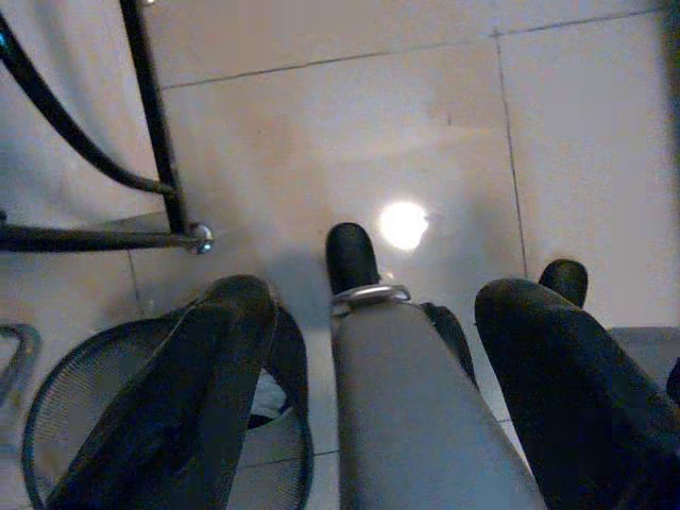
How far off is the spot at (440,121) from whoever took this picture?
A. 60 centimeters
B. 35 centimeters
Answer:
A
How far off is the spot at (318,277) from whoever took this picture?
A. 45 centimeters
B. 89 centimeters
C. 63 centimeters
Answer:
C
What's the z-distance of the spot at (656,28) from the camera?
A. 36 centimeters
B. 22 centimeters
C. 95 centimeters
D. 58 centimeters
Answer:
D
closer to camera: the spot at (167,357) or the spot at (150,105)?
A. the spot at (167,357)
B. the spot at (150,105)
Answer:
A
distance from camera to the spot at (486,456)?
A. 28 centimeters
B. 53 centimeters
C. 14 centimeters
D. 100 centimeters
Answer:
C
